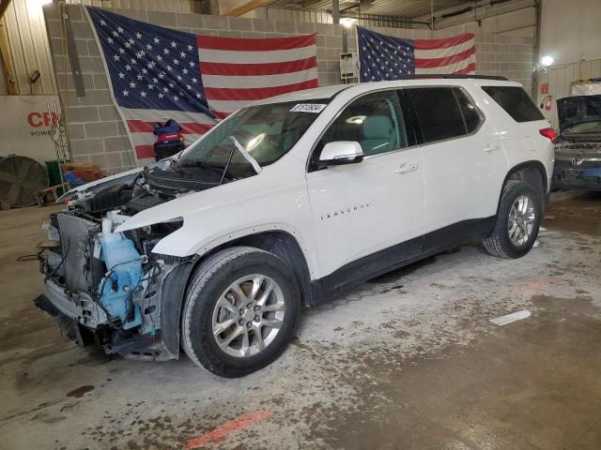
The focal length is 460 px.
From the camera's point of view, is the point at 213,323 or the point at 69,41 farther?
the point at 69,41

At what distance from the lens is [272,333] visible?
114 inches

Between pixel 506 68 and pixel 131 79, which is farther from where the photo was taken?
pixel 506 68

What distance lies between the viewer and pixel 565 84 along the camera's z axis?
539 inches

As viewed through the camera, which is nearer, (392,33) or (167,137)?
(167,137)

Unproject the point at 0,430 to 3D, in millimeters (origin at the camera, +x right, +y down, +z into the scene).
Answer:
(-1612, 1108, 2467)

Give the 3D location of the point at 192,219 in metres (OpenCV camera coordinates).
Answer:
(-0.60, -0.03, 2.52)

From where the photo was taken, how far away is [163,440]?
7.60ft

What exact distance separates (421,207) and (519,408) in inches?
63.4

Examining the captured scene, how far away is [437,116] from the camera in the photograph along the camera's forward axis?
375 cm

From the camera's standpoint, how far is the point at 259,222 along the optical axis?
8.90 ft

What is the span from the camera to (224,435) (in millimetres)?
2312

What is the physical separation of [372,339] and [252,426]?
1.12 m

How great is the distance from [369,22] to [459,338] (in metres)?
17.7

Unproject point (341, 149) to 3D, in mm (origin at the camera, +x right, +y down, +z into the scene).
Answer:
(253, -469, 2846)

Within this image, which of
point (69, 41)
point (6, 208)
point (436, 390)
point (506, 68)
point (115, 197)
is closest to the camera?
point (436, 390)

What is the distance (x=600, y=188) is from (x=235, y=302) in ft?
21.1

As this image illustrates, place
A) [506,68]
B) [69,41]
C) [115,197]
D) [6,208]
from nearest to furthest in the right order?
[115,197] < [69,41] < [6,208] < [506,68]

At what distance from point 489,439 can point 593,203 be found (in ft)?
20.6

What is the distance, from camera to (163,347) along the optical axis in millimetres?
2660

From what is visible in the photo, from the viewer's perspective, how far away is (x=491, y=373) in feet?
8.86

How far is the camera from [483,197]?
405 centimetres

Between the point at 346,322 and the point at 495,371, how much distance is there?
3.62 feet
